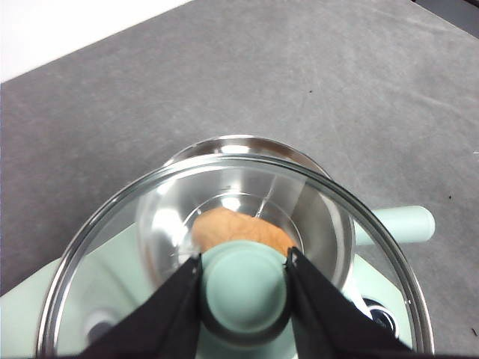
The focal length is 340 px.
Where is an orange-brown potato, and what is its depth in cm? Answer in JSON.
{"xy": [236, 225], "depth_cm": 19.0}
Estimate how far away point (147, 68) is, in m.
0.511
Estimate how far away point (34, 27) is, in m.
0.445
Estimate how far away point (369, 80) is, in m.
0.555
